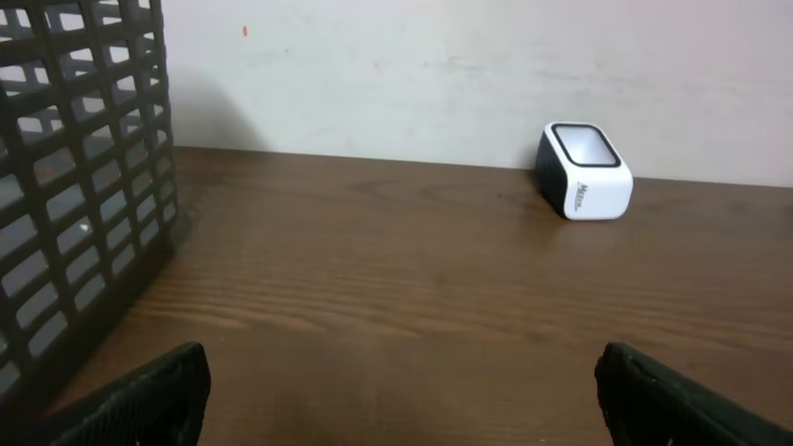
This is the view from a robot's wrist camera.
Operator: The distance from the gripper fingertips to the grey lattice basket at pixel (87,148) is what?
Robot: 248 mm
